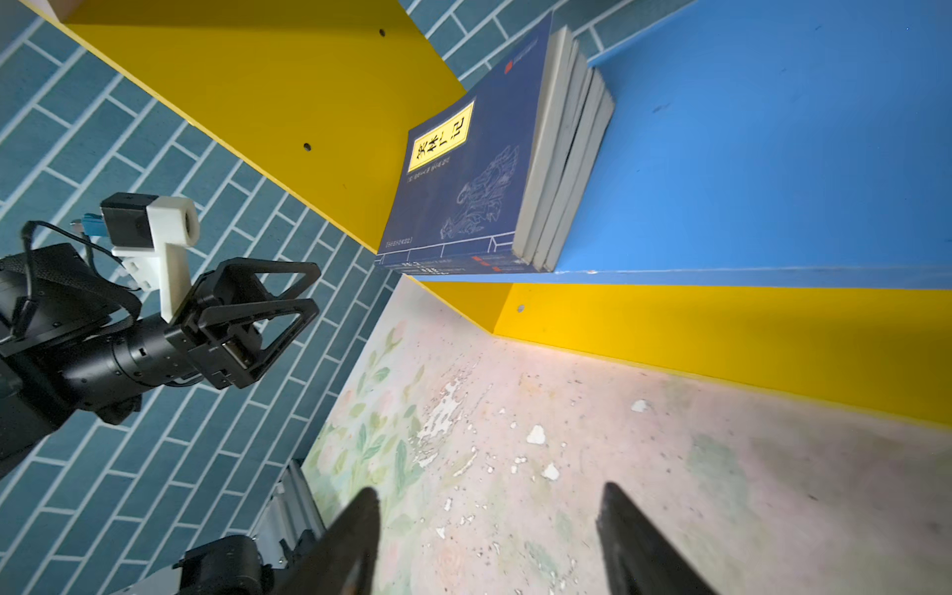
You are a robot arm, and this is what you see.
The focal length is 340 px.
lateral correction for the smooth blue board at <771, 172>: Right
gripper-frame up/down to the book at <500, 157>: Up: 7.4 cm
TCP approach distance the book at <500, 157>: 15.3 cm
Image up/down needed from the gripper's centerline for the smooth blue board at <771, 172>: Up
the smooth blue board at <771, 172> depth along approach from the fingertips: 8.6 cm
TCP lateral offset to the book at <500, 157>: Right: 1.3 cm
